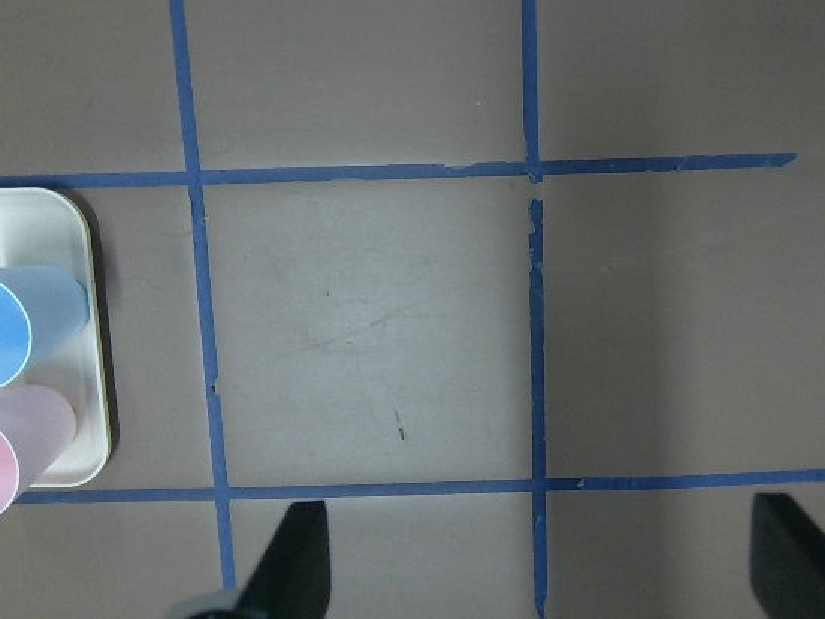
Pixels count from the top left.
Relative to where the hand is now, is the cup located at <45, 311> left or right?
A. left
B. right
A
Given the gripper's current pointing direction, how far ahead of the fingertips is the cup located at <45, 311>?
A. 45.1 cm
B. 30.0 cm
B
